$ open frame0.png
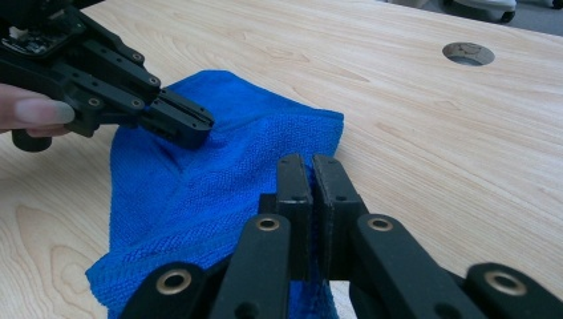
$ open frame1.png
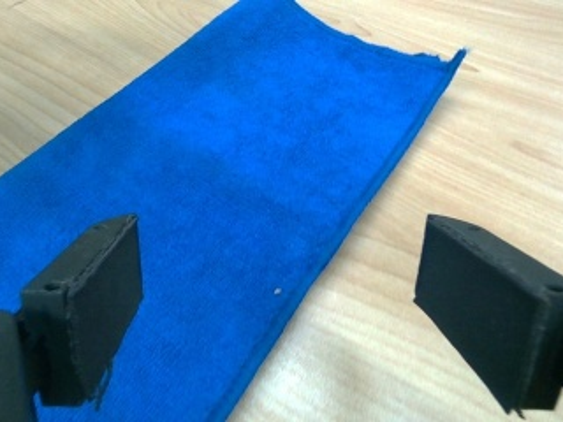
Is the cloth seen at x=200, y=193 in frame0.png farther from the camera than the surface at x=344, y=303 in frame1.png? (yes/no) Yes.
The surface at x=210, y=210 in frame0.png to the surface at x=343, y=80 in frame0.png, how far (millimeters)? 189
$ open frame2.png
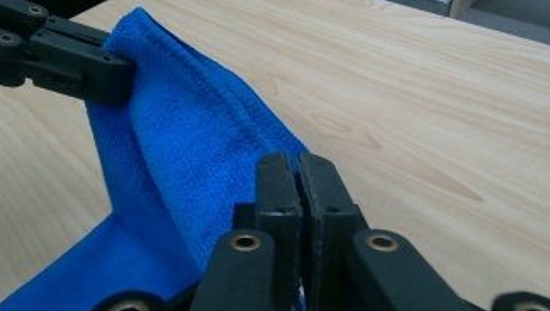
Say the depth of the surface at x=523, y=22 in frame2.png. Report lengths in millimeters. 1359
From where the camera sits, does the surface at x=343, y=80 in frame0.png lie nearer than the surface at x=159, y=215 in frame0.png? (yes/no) No.
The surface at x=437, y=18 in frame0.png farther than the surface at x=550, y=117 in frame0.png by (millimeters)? 130
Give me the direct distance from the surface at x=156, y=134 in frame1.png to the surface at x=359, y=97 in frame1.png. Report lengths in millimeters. 115
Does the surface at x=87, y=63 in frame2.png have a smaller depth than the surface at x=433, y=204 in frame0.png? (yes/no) Yes.
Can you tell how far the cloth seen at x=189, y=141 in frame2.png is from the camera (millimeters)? 134
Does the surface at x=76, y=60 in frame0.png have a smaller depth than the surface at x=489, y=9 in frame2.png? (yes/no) Yes.
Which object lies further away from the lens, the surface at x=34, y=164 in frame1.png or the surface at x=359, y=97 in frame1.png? surface at x=359, y=97 in frame1.png
